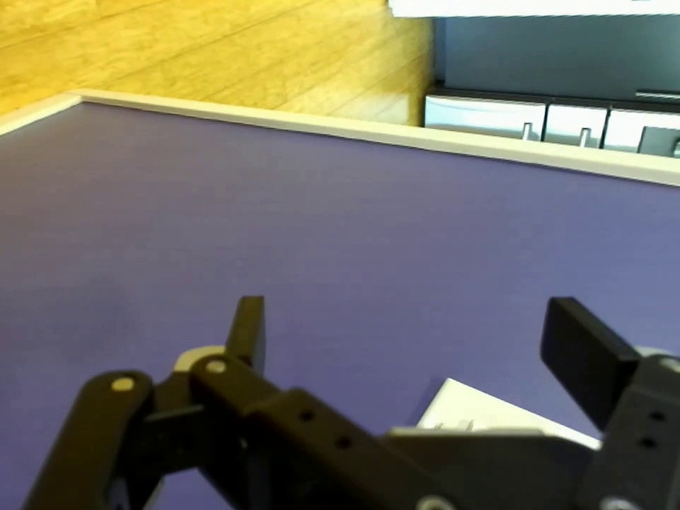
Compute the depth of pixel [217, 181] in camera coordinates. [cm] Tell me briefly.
The distance from the camera to pixel [217, 181] is 69.3 cm.

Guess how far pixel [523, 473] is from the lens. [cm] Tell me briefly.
Measured from the camera, pixel [523, 473] is 8.8 cm away.

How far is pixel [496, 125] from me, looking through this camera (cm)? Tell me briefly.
Looking through the camera, pixel [496, 125] is about 262.4 cm away.

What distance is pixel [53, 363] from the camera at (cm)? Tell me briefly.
Pixel [53, 363] is at a depth of 42.4 cm.

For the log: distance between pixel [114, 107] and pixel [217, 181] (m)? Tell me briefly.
The actual distance between pixel [114, 107] and pixel [217, 181] is close to 0.521 m.

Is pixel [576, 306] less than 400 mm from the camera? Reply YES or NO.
YES.

